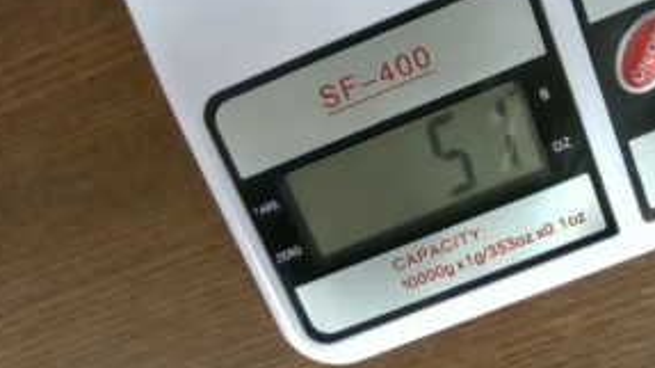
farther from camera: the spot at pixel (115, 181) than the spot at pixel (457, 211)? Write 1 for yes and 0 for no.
1
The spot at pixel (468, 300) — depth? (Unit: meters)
0.152
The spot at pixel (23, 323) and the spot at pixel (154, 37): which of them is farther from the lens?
spot at pixel (23, 323)
